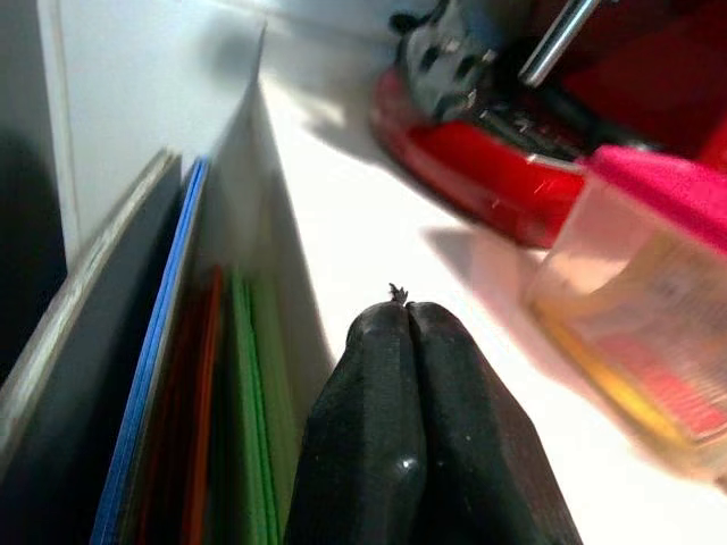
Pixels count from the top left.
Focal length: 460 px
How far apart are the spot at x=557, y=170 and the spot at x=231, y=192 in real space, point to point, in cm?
32.0
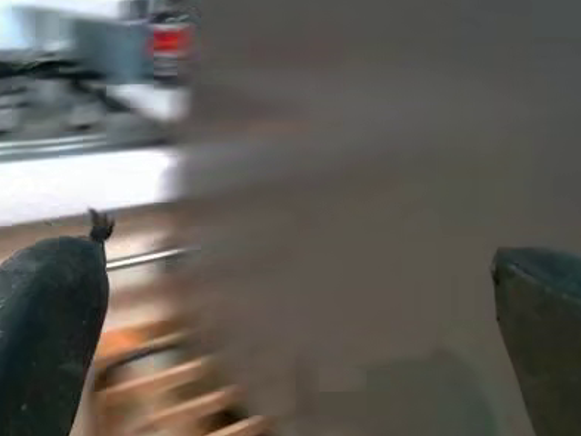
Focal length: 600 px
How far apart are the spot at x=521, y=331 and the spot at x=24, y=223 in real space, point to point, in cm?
46.9
